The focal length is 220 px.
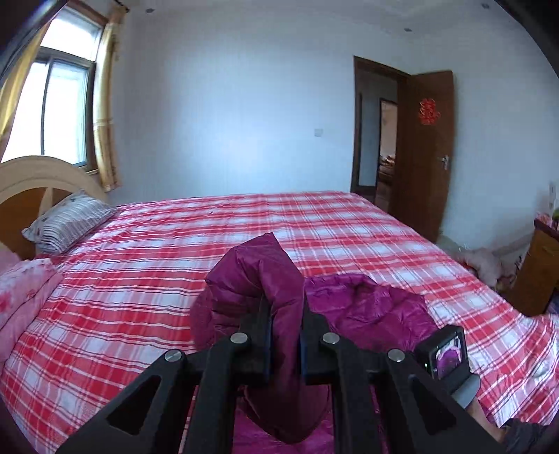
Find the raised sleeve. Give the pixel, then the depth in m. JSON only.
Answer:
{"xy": [266, 279], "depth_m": 0.109}

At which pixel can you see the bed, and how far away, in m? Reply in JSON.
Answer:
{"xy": [140, 279], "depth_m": 0.525}

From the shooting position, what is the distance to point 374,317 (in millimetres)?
402

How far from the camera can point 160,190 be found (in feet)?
6.58

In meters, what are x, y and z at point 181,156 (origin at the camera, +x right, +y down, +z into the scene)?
(-1.015, -0.843, 1.911)

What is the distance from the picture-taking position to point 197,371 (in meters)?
0.06

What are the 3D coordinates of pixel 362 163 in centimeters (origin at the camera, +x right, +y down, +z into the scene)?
(164.1, -154.0, 394.7)

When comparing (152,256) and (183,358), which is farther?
(152,256)

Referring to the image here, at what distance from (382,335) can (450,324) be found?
6.23 inches

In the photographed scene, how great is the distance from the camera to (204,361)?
0.07 m

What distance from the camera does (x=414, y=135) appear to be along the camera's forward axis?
2057mm

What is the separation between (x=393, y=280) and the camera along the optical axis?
0.55m

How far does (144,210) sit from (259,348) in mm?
1366

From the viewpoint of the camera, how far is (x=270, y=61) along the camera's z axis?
5.367 ft

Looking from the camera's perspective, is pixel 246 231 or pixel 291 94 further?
pixel 291 94

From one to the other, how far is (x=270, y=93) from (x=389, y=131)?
3.08m

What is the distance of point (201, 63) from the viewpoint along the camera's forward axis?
1.50m

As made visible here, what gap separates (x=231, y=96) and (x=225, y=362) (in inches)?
89.76

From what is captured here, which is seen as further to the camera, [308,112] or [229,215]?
[308,112]
